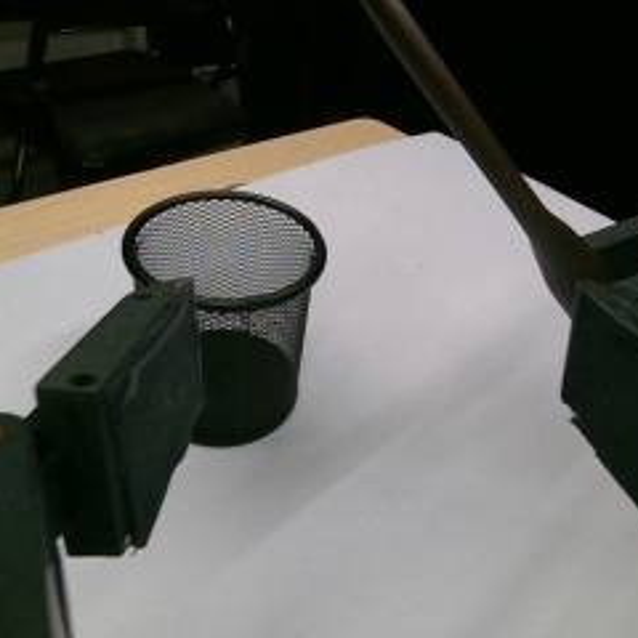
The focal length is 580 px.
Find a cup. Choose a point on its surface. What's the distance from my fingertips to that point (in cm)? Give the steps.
Where the fingertips would meet: pixel (399, 329), depth ≈ 11.2 cm
Cup: pixel (229, 240), depth ≈ 30.4 cm
Forward = object depth - fingertip depth = 30.4 - 11.2 = 19.2 cm
Right of the fingertips ≈ -7.2 cm
Down from the fingertips ≈ -4.3 cm
Total distance = √(forward² + right² + down²) = √(19.2² + (-7.2)² + (-4.3)²) = 21.0 cm
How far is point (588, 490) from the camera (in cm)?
30.9
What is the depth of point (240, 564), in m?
0.25
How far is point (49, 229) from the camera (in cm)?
44.3
